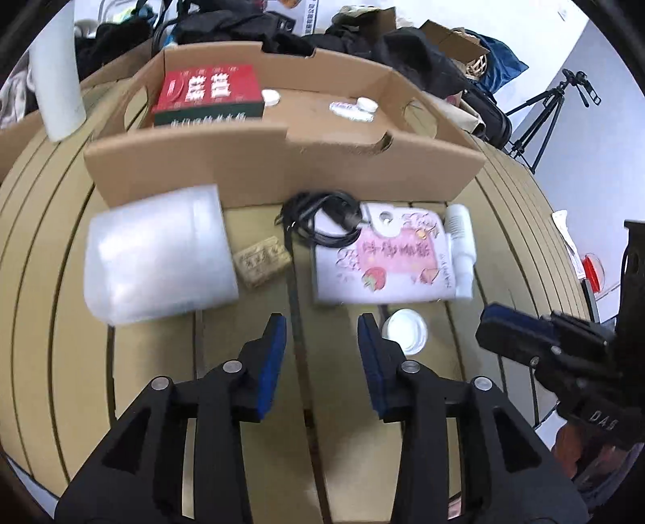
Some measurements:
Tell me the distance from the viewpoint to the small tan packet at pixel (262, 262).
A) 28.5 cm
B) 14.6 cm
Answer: B) 14.6 cm
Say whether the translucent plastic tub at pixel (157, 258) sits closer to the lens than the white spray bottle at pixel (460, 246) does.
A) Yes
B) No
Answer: A) Yes
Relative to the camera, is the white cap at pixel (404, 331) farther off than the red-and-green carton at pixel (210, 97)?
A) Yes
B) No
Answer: B) No
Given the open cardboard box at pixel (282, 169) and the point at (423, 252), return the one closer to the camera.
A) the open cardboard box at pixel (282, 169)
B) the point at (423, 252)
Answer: A) the open cardboard box at pixel (282, 169)
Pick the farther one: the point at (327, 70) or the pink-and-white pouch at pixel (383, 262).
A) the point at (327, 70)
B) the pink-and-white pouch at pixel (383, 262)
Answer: A) the point at (327, 70)
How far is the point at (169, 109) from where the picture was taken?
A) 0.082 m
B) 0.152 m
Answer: B) 0.152 m
